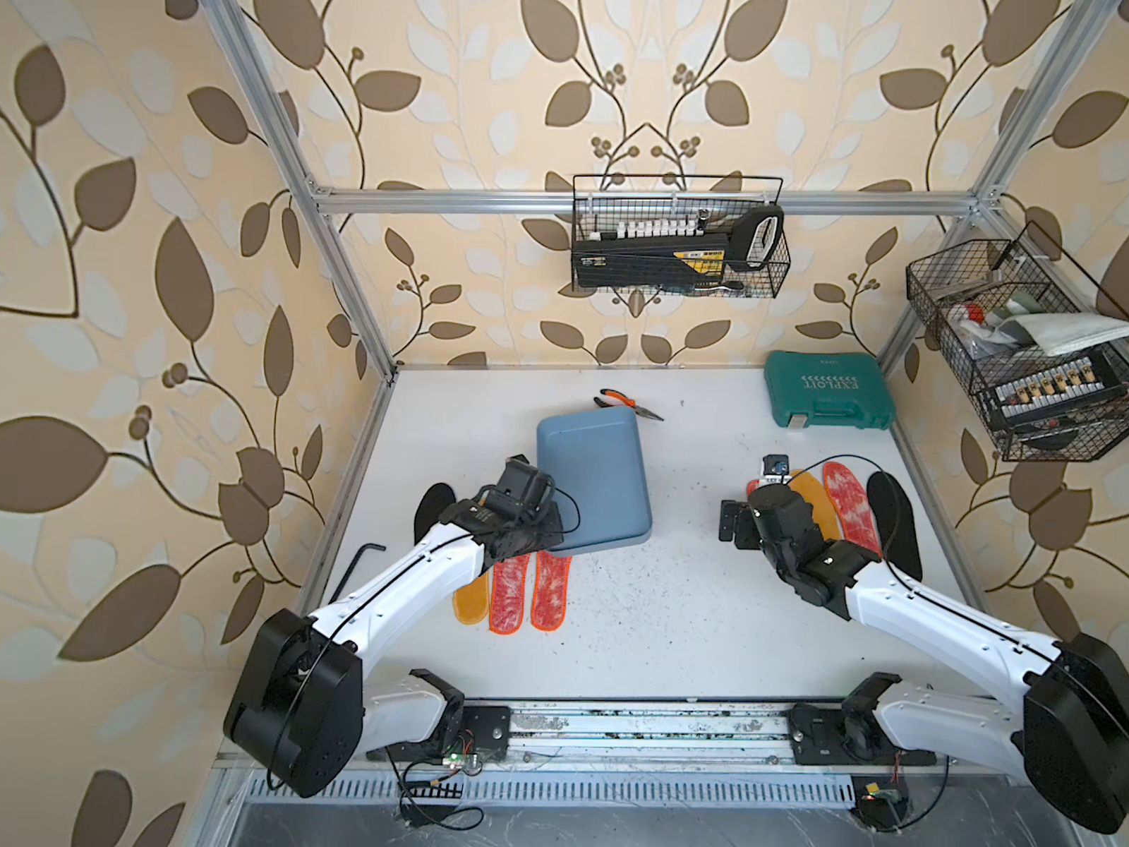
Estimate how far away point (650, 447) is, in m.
1.094
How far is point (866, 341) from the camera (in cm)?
121.0
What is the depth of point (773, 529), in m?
0.661
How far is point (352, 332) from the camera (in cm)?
113.4
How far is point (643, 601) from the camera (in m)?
0.885
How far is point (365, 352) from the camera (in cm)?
119.8
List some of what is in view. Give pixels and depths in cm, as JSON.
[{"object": "green tool case", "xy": [806, 389], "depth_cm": 112.9}]
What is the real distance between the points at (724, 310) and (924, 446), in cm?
53.3
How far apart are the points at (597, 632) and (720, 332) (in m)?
0.702
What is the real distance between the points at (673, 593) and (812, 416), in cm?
47.8
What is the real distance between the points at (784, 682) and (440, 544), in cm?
58.8
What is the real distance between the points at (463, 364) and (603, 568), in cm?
62.0
